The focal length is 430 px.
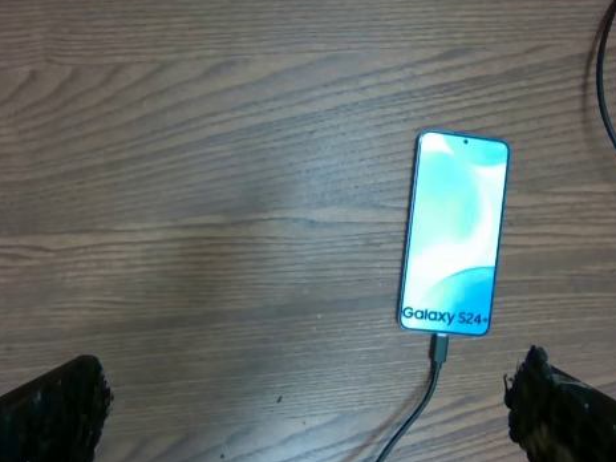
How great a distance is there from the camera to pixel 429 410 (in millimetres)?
347

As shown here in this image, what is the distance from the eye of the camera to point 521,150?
0.35 meters

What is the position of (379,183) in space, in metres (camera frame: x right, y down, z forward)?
(0.056, -0.037, 0.341)

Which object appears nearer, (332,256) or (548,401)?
(548,401)

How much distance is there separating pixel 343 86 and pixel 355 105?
0.02m

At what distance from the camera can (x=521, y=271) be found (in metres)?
0.35

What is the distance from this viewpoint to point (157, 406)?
0.33 meters

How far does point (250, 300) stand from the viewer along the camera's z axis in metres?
0.34

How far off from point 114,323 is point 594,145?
0.41 m

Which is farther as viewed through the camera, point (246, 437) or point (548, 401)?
point (246, 437)

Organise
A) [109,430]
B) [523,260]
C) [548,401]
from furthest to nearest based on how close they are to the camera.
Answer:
[523,260]
[109,430]
[548,401]

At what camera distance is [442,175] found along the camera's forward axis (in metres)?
0.34

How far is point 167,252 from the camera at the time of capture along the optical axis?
329 millimetres

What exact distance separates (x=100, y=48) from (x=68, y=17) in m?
0.03

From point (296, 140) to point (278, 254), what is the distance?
0.09 meters

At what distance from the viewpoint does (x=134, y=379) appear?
329 millimetres

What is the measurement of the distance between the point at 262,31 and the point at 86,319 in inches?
10.10

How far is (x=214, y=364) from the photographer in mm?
333

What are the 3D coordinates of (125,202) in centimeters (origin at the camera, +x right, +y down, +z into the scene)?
(-13.7, -2.2, 32.7)

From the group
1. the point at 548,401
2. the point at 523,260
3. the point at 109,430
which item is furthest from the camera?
the point at 523,260

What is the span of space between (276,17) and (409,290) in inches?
9.29

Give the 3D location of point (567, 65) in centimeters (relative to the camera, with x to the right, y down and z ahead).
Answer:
(21.7, -13.8, 35.2)
